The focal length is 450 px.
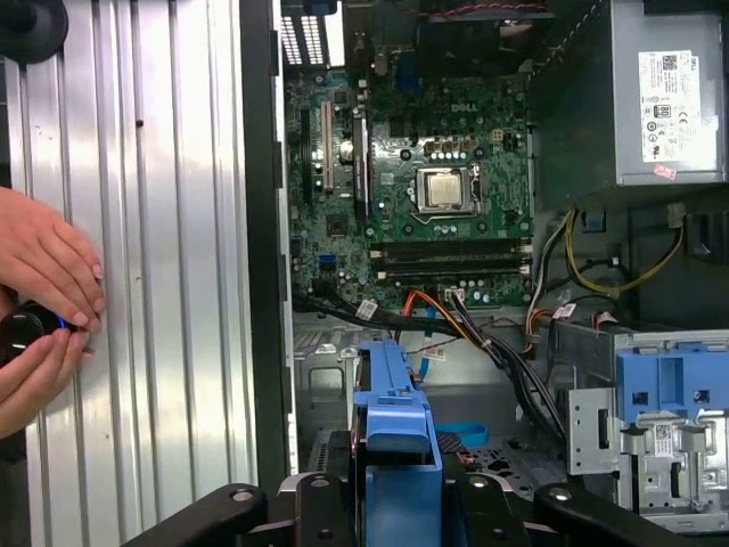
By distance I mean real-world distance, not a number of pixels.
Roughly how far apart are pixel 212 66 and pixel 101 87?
11.9 cm

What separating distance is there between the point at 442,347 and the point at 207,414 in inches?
10.18

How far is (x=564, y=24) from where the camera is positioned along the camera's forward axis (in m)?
0.366

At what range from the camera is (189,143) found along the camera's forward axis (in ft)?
1.564

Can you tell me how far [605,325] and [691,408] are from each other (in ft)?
0.347

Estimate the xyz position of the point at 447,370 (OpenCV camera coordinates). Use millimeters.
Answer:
(90, 96, 480)

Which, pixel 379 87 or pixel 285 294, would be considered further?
pixel 379 87

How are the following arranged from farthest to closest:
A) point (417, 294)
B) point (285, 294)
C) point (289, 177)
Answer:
point (289, 177)
point (417, 294)
point (285, 294)

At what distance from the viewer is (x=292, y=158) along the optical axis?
17.95 inches

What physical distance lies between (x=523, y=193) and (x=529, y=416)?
0.224 metres

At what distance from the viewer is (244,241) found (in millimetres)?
479

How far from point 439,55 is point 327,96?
0.132 metres

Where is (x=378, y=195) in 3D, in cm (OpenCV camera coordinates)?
(1.6, -8.6, 45.8)

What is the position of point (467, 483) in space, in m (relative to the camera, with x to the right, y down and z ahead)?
(0.026, 0.051, 0.112)

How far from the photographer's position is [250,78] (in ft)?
0.981

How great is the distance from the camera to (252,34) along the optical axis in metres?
0.299

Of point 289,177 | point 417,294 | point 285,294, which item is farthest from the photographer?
point 289,177

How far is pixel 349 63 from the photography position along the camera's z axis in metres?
0.448

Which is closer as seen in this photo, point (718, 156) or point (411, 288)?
point (718, 156)

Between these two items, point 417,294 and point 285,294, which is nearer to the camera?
point 285,294

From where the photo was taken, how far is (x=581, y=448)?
0.316 m

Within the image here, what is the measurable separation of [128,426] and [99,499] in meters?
0.085

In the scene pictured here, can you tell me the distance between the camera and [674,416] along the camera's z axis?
1.039 ft
